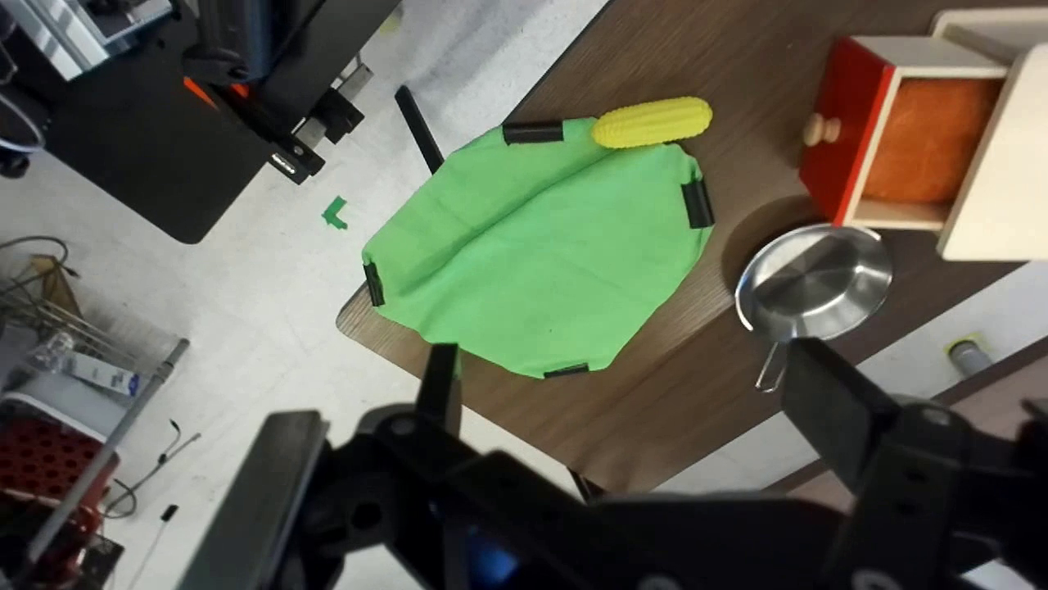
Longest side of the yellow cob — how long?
9.4 centimeters
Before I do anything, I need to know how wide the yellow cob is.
3.2 centimeters
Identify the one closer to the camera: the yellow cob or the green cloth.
the yellow cob
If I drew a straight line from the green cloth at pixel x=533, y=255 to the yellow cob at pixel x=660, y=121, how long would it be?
17.2 centimeters
